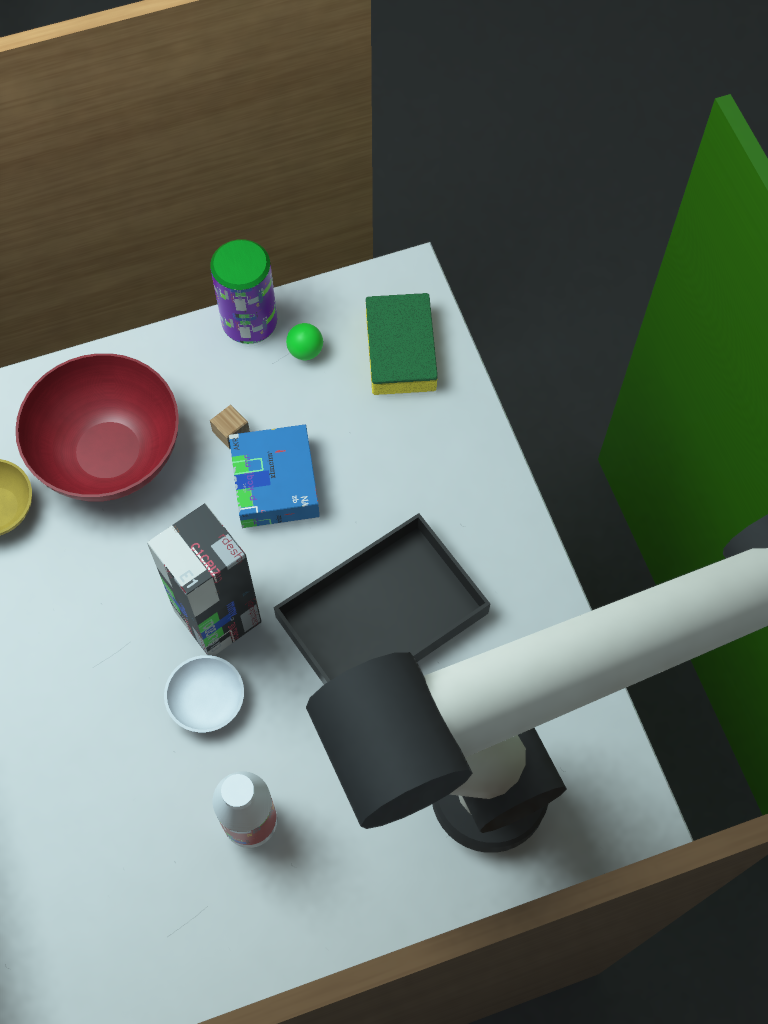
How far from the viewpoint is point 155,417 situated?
1550 mm

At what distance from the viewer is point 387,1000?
1199 millimetres

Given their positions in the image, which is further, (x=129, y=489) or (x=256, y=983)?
(x=129, y=489)

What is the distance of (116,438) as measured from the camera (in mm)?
1556

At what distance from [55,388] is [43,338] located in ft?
1.64

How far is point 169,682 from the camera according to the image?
1421 mm

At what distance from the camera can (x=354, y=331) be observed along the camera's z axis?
1620mm

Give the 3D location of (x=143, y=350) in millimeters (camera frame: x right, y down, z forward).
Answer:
(-281, -189, 1608)

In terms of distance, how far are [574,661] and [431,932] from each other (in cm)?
41.5

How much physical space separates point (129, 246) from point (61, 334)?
0.20m

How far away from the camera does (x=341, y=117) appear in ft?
5.90

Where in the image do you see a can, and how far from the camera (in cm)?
(244, 291), 150.8 cm

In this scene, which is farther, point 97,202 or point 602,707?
point 97,202

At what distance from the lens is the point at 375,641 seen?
145.9 cm

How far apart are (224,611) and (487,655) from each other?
39.8cm

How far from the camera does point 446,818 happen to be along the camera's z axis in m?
1.35

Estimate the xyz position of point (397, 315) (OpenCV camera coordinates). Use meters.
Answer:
(0.016, -0.227, 1.591)

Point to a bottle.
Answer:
(245,809)

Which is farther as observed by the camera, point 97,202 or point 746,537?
point 97,202
